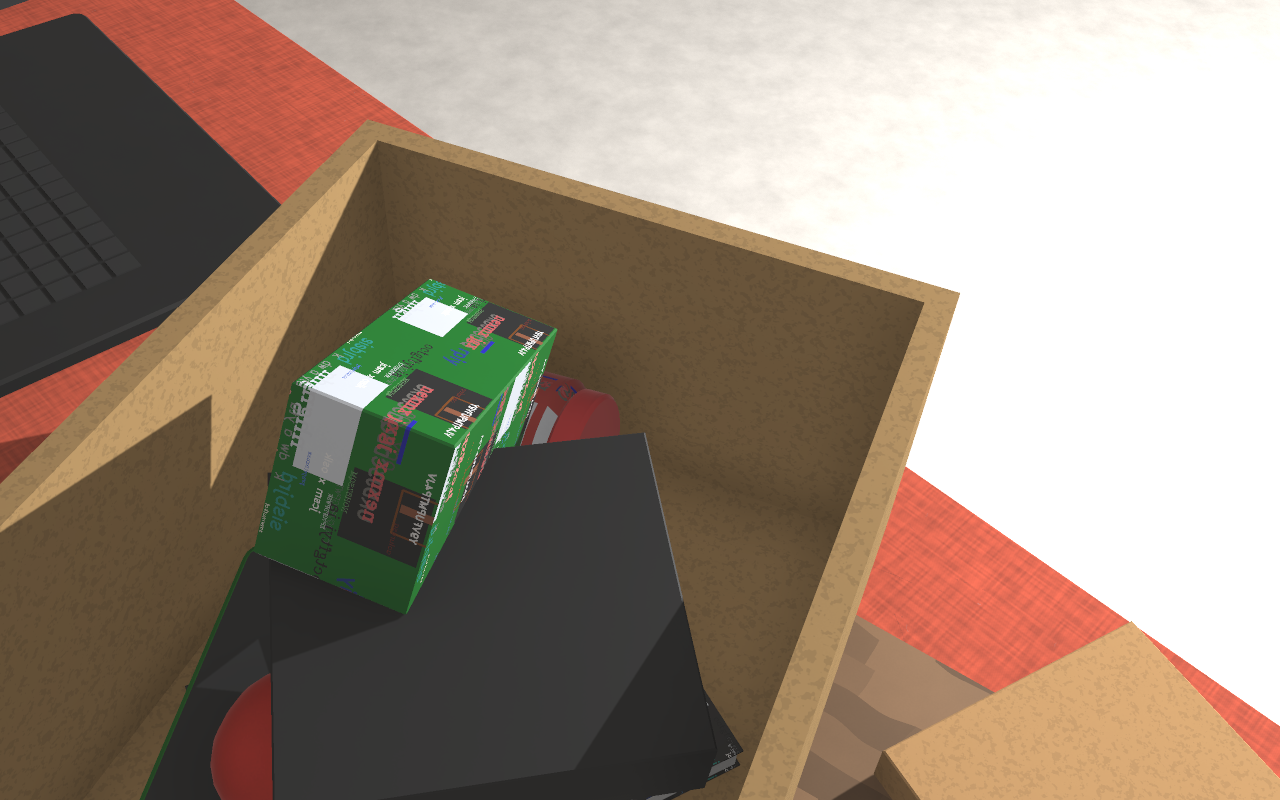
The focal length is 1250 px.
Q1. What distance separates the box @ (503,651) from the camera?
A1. 17.8 in

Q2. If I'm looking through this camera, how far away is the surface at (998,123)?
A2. 85.3 in

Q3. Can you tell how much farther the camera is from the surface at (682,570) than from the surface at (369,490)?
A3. 8.2 in

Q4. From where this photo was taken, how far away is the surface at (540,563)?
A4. 18.7 in

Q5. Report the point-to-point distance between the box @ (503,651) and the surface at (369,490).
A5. 3.0 in

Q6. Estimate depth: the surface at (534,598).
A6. 18.3 in

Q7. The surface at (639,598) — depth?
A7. 18.5 in

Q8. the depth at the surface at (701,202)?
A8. 77.6 in

